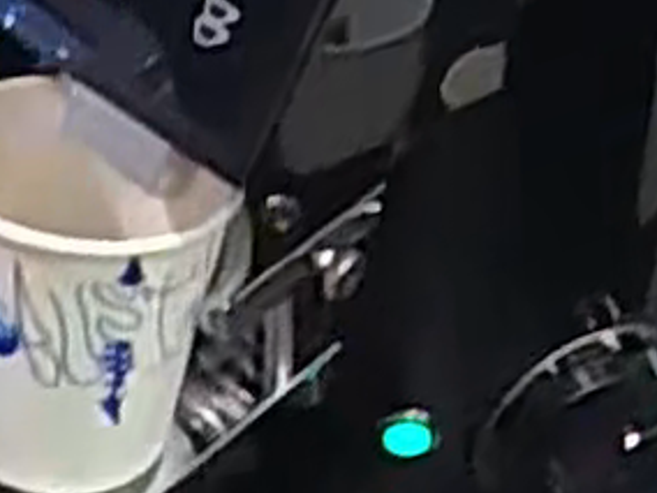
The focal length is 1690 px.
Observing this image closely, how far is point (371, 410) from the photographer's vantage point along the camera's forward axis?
0.46 metres

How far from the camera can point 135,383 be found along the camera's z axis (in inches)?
14.65

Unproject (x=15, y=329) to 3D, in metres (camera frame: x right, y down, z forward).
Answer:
(-0.067, 0.018, 0.359)

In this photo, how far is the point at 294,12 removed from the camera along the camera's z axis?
32.2 cm

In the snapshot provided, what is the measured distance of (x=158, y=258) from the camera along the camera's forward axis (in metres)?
0.35

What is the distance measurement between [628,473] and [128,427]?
0.473 ft

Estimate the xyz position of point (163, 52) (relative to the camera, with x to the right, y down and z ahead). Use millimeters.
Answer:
(-33, -39, 337)

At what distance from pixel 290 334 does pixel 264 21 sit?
11.8 centimetres

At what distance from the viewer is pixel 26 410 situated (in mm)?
372

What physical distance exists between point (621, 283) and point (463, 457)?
6.5 centimetres

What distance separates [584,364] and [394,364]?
0.05 meters

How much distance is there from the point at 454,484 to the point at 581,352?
2.02 inches

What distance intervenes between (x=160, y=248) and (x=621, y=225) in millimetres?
163

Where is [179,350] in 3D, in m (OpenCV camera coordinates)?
(-0.034, 0.023, 0.379)

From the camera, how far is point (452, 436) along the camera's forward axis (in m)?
0.46

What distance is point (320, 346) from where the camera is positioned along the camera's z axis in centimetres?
44.0

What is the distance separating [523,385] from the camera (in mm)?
450

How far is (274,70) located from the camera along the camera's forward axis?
1.068ft
